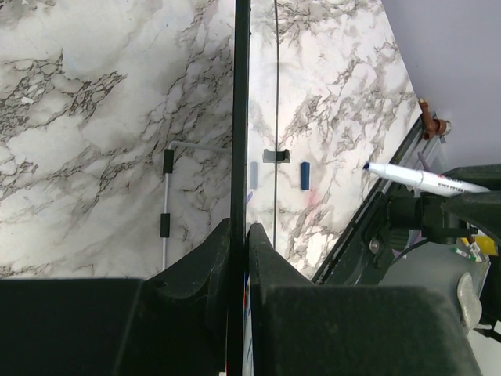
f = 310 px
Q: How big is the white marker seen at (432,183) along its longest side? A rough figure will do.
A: Approximately 58 millimetres.
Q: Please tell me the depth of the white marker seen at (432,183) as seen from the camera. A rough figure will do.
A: Approximately 162 millimetres.
